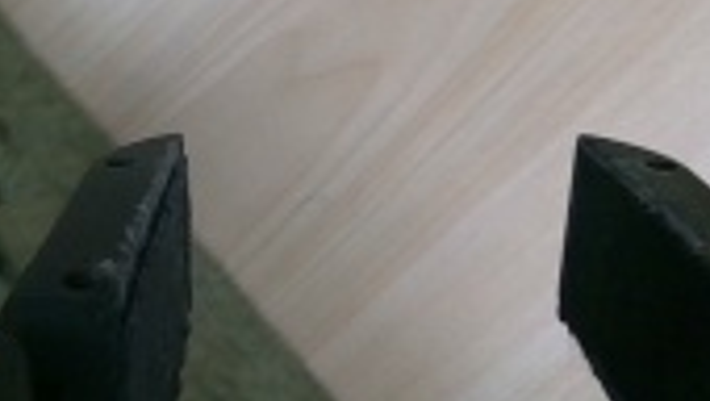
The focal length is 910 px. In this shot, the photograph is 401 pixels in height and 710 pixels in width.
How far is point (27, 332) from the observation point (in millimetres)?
71

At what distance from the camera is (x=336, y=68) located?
0.828ft

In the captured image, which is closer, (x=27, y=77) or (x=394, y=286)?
(x=27, y=77)

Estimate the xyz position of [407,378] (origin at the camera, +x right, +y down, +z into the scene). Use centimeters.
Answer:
(1.4, 5.0, 26.2)

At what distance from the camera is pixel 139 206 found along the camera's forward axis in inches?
3.41

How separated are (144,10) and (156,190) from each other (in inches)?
6.83

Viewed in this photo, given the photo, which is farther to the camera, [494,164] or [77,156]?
[494,164]

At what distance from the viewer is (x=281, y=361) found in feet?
0.80

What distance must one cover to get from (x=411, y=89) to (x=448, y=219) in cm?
3.8

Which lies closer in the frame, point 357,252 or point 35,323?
point 35,323

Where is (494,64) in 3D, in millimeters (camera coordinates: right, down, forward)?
(38, -38, 252)

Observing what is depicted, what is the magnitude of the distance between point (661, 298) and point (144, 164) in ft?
0.17

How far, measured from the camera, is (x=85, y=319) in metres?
0.07

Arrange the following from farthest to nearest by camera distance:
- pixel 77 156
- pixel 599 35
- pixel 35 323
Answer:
pixel 599 35
pixel 77 156
pixel 35 323

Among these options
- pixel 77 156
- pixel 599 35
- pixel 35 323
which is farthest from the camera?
pixel 599 35

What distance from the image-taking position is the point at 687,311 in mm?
81

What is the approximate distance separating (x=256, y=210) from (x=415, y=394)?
2.72 inches

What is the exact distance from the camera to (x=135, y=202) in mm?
87

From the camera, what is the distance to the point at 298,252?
25.8 centimetres

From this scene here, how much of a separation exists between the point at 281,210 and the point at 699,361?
18.5 cm

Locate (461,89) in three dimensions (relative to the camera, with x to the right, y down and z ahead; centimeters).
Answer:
(2.9, -3.1, 25.3)

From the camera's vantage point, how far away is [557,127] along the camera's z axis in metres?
0.25
